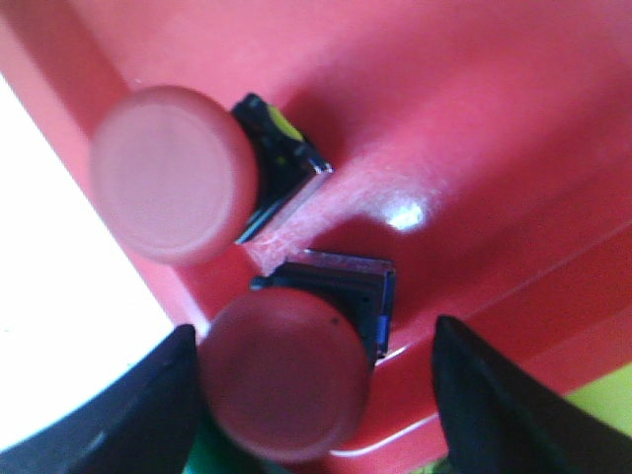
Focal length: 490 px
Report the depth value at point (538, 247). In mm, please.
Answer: Somewhere near 154 millimeters.
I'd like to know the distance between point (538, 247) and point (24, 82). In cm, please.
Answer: Looks like 17.3 centimeters.
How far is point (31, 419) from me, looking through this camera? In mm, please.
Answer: It's 217 millimeters away.
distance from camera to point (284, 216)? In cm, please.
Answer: About 15.9 centimeters.
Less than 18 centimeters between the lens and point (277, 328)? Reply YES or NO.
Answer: YES
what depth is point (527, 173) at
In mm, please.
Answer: It's about 152 millimeters away.
